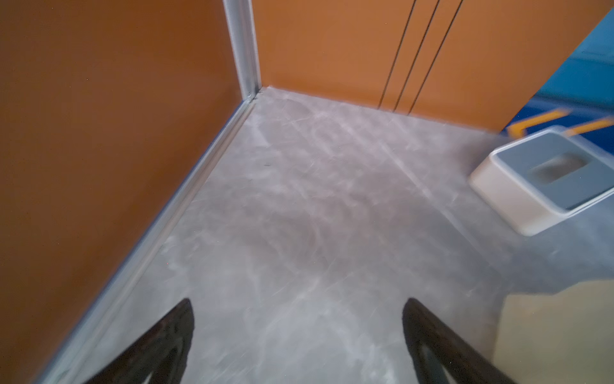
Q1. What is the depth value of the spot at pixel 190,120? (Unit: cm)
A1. The depth is 40.8 centimetres.

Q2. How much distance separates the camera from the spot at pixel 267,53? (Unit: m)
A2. Close to 0.523 metres.

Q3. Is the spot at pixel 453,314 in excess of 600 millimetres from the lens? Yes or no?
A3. no

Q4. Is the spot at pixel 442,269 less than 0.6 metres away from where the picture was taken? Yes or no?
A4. yes

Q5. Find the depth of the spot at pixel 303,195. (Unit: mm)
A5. Its depth is about 374 millimetres.

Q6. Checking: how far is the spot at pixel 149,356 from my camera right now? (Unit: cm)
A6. Close to 6.6 centimetres.

